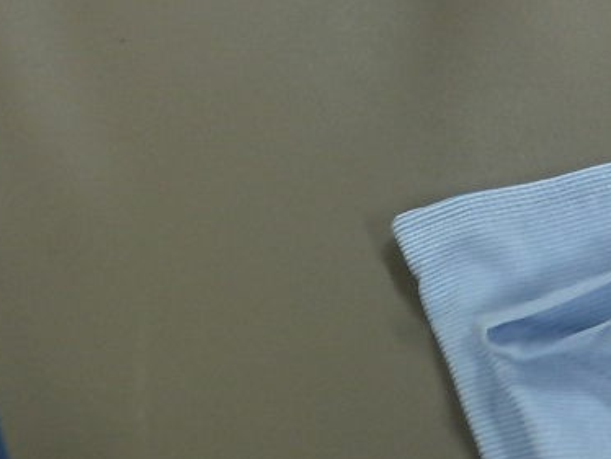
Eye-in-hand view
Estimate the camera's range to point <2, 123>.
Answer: Roughly 400 mm from the viewpoint.
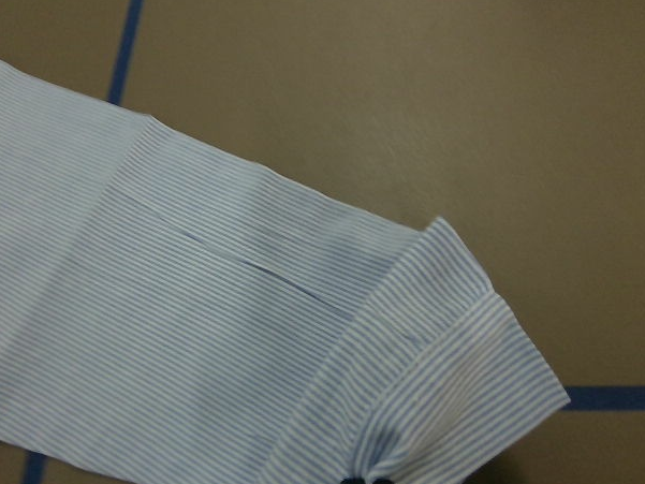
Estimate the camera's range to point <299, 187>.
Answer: Roughly 263 mm from the viewpoint.
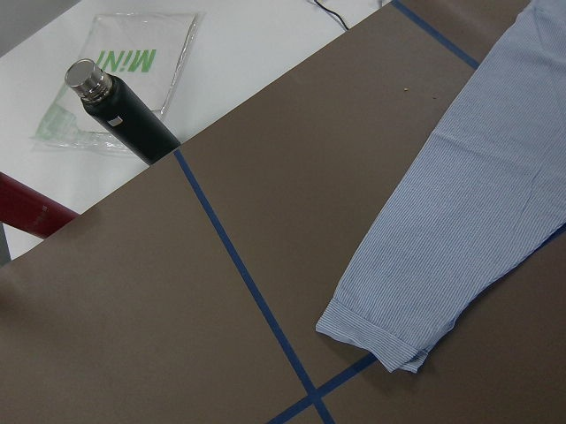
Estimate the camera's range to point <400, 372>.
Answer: Roughly 424 mm from the viewpoint.
